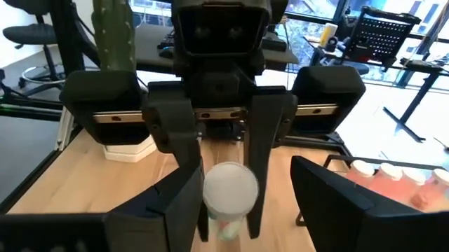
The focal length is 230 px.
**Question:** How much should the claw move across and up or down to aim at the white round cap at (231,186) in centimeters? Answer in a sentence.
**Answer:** Lining the jaws up with the white round cap at (231,186) requires a translation of 0.9 centimetres to the left and 1.1 centimetres down.

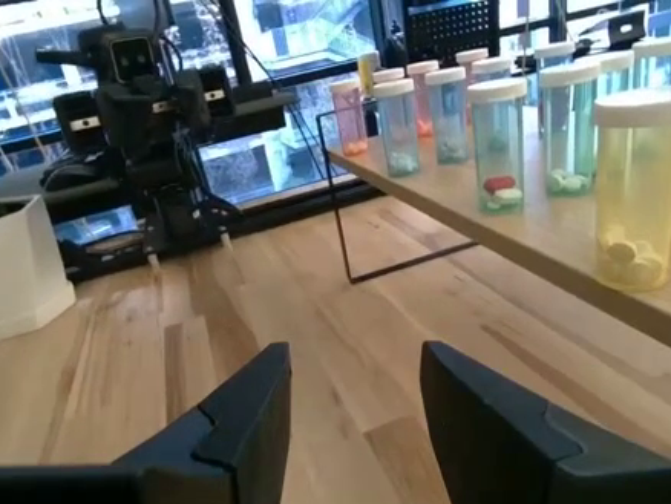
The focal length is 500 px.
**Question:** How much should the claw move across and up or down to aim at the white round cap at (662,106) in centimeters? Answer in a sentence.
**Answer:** Lining the jaws up with the white round cap at (662,106) requires a translation of 8.8 centimetres to the right and 5.2 centimetres up.

